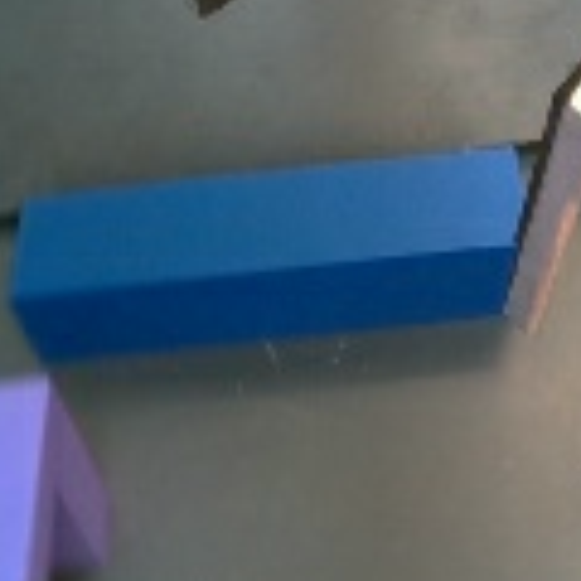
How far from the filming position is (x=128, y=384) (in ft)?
1.023

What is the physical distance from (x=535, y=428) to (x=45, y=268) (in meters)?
0.193

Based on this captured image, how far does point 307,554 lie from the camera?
10.82 inches

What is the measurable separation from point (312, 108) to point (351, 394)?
99 mm

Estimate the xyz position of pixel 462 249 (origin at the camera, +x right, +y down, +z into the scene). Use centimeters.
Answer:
(6.4, -1.2, 28.2)

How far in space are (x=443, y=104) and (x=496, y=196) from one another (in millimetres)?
58

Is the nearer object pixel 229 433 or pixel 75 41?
pixel 229 433

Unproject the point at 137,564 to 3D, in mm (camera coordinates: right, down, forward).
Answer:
(-55, 74, 279)

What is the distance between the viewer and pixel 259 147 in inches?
13.35

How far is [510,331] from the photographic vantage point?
0.307 meters

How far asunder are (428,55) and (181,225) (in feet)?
0.406

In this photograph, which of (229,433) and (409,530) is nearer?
(409,530)

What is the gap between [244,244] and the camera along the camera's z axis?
0.291 metres

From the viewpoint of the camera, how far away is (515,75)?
333 mm

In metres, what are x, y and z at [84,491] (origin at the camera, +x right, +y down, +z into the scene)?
(-0.071, 0.052, 0.265)

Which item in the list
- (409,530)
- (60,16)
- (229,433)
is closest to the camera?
(409,530)

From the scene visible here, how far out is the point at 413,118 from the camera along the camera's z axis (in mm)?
336

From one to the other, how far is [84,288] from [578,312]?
0.647 ft

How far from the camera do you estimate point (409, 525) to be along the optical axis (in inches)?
10.87

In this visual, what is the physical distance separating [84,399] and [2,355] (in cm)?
4.2

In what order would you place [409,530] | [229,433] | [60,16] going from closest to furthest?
[409,530]
[229,433]
[60,16]

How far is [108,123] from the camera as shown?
33.9 centimetres
